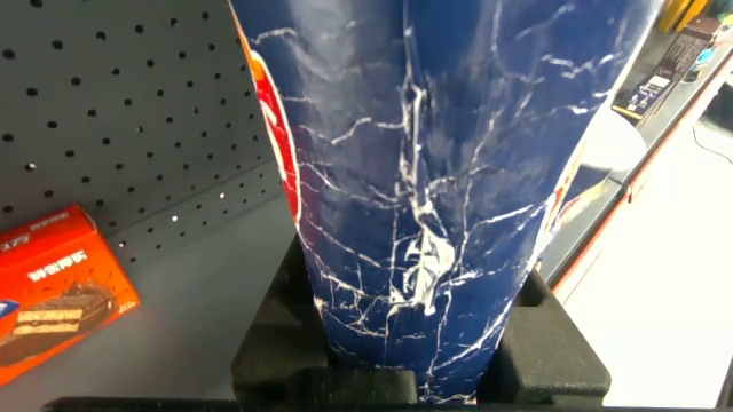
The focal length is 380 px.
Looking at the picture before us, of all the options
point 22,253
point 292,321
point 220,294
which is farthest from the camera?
point 220,294

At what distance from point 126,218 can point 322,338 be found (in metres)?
0.32

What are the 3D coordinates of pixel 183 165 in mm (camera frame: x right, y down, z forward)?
(-158, -42, 340)

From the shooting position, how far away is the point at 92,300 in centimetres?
29.8

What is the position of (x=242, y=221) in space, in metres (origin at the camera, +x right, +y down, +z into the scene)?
(-0.131, 0.010, 0.420)

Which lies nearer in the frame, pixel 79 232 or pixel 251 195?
pixel 79 232

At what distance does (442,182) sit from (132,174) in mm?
329

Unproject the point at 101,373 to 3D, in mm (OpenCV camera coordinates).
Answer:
(-199, 123, 292)

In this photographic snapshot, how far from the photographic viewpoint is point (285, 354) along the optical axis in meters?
0.07

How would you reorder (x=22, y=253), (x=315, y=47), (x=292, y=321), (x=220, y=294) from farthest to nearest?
(x=220, y=294) > (x=22, y=253) > (x=292, y=321) > (x=315, y=47)

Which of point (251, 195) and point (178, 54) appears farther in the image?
point (251, 195)

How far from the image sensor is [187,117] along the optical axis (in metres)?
0.32

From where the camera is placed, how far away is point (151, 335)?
0.32 metres

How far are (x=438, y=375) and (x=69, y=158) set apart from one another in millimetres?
305

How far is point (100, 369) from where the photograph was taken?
29.4 centimetres

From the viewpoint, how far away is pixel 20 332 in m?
0.27

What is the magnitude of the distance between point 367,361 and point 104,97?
286mm

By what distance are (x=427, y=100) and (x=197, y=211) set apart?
0.37 meters

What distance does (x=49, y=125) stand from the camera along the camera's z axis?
25.4cm

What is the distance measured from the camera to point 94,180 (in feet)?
0.95

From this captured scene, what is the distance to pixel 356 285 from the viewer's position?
5.9 cm

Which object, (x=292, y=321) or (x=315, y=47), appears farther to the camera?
(x=292, y=321)

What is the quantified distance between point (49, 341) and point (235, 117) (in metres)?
0.23
